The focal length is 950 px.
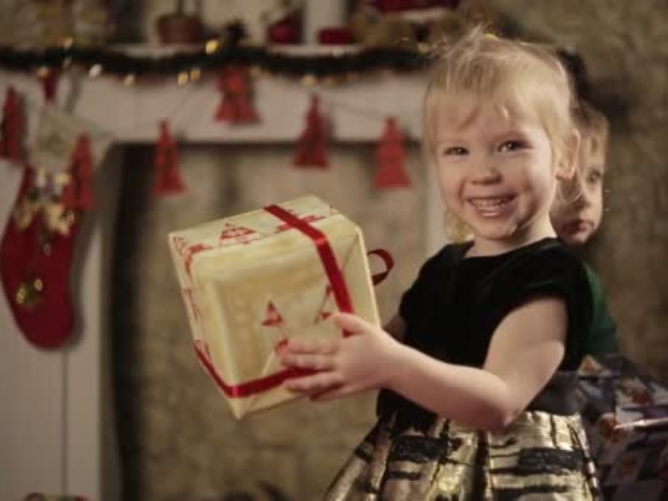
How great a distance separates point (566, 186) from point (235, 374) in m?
0.47

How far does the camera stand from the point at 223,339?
885 millimetres

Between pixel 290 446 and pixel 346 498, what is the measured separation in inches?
75.6

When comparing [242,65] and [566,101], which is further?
[242,65]

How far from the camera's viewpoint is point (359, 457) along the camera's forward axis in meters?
1.06

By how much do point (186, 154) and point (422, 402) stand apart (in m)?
2.12

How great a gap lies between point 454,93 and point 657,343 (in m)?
2.02

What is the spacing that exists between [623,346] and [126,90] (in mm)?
1584

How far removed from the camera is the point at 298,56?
2.47 metres

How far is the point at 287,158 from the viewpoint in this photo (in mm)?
2821

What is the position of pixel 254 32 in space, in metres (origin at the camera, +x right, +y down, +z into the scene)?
(-0.24, -0.64, 2.82)

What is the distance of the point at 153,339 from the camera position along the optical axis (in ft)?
9.81

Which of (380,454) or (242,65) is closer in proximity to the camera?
(380,454)

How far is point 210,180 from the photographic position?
2886 millimetres

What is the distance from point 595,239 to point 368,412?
0.84 metres

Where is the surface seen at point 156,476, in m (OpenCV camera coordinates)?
(-0.56, 0.72, 3.03)

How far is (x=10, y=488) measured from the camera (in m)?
2.78

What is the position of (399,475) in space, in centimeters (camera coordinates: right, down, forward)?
(7, 23, 100)

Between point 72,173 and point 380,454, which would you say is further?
point 72,173

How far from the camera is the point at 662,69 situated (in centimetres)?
268

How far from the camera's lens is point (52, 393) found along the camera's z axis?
9.02ft
